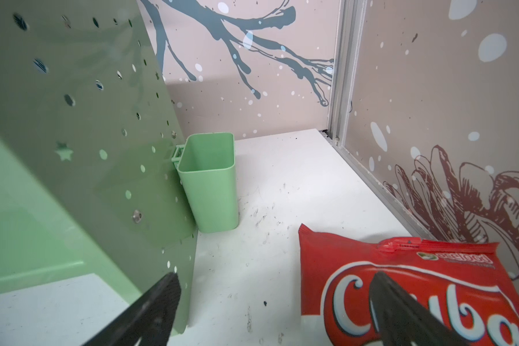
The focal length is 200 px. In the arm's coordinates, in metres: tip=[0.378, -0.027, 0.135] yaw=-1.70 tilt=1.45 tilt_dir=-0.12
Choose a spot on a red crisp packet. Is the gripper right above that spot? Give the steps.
Red crisp packet: pixel (419, 284)
Going straight down, the gripper lands: below the image
Offset right in the image ≈ 0.107 m
Offset up in the image ≈ 0.026 m
Image right, in the arm's axes = (cos(yaw), sin(yaw)) = (cos(-1.70), sin(-1.70)) = (-0.129, -0.992)
Image up, in the arm's axes = (-sin(yaw), cos(yaw)) = (0.992, -0.129)
Move = offset right * image right + offset up * image up = 0.107 * (-0.129, -0.992) + 0.026 * (0.992, -0.129) = (0.012, -0.109) m
Goal = tip + move = (0.378, -0.027) + (0.012, -0.109) = (0.390, -0.136) m
Length of the move = sqrt(0.012^2 + (-0.109)^2) = 0.110 m
Lined up (within 0.02 m)? 0.110 >= 0.02, so no
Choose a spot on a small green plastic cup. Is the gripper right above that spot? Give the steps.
Small green plastic cup: pixel (209, 182)
Going straight down, the gripper lands: below the image
Offset right in the image ≈ -0.072 m
Offset up in the image ≈ 0.121 m
Image right, in the arm's axes = (cos(yaw), sin(yaw)) = (cos(-1.70), sin(-1.70)) = (-0.129, -0.992)
Image up, in the arm's axes = (-sin(yaw), cos(yaw)) = (0.992, -0.129)
Move = offset right * image right + offset up * image up = -0.072 * (-0.129, -0.992) + 0.121 * (0.992, -0.129) = (0.129, 0.056) m
Goal = tip + move = (0.378, -0.027) + (0.129, 0.056) = (0.507, 0.029) m
Length of the move = sqrt(0.129^2 + 0.056^2) = 0.141 m
Lined up (within 0.02 m)? 0.141 >= 0.02, so no
